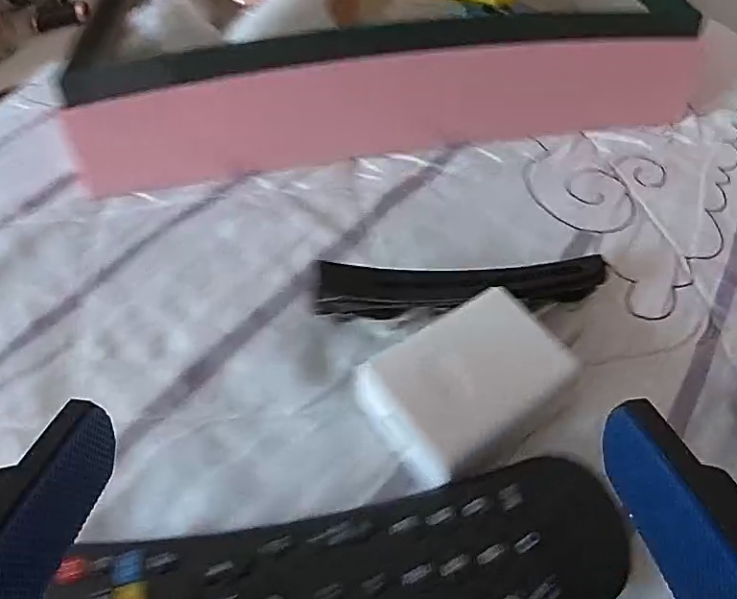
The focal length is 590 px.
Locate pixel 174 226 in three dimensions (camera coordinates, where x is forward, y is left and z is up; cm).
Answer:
(22.1, 7.6, 2.8)

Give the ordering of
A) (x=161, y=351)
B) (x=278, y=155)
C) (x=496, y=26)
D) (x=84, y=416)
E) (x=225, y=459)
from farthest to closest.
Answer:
1. (x=278, y=155)
2. (x=496, y=26)
3. (x=161, y=351)
4. (x=225, y=459)
5. (x=84, y=416)

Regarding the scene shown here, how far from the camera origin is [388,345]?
185 millimetres

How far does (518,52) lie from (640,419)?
0.166 m

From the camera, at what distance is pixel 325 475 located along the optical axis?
6.18 inches

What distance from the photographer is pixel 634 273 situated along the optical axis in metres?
0.198

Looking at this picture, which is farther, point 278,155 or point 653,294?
point 278,155

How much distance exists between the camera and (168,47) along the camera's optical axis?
0.236 m

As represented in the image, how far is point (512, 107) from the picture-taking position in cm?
23.4

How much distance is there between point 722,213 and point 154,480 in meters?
0.231

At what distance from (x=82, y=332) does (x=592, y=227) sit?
19.0 centimetres

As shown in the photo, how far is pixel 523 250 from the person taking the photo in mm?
207

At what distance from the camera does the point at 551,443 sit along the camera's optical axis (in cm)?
16.1

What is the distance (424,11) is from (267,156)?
115mm

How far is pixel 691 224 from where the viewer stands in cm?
21.0

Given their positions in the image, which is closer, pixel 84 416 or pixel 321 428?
pixel 84 416

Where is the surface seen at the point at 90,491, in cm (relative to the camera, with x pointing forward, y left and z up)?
(9.9, 5.2, -3.7)

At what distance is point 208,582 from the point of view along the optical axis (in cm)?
12.7

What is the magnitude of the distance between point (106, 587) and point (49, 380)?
0.078 metres

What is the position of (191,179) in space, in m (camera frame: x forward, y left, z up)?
(0.236, 0.074, 0.049)

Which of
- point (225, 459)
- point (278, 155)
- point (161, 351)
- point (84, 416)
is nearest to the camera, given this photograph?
point (84, 416)

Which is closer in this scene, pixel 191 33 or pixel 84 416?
pixel 84 416

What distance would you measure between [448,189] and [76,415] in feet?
0.551
